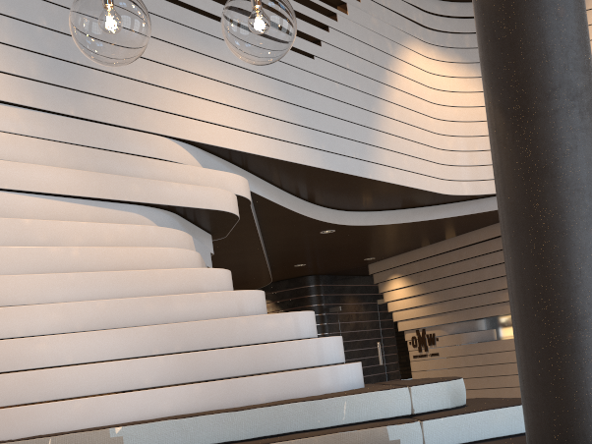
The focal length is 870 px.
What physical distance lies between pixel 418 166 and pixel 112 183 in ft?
15.5

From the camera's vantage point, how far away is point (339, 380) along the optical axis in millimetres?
5126

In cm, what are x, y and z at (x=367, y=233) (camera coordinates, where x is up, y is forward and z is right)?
(-15, 1154, 94)

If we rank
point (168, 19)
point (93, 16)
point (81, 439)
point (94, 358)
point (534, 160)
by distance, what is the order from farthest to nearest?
point (168, 19) → point (94, 358) → point (81, 439) → point (534, 160) → point (93, 16)

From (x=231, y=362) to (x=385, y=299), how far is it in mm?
10246

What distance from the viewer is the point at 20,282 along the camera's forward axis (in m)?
4.91

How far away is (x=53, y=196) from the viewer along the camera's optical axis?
5591 mm

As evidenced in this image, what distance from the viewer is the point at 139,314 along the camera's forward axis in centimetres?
511

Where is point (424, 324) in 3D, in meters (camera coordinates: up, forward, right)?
(-1.67, 14.18, 2.11)

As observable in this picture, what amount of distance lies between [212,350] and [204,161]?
238cm

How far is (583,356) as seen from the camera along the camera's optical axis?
2749mm

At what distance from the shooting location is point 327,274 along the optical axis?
53.6 feet

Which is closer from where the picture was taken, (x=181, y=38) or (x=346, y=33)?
(x=181, y=38)

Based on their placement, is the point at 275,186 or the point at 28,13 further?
the point at 275,186

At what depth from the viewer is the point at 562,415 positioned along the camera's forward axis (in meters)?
2.75

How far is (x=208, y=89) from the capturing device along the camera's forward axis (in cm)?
711

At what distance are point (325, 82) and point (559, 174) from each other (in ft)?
19.3

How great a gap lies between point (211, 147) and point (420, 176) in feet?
11.4

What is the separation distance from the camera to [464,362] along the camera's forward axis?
13.4m

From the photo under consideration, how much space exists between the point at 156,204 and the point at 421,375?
9016mm

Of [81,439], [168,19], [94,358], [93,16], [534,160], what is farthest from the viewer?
[168,19]

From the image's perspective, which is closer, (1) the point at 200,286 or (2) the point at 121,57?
(2) the point at 121,57

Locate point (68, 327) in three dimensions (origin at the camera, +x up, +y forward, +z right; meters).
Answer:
(-0.59, 4.89, -1.27)
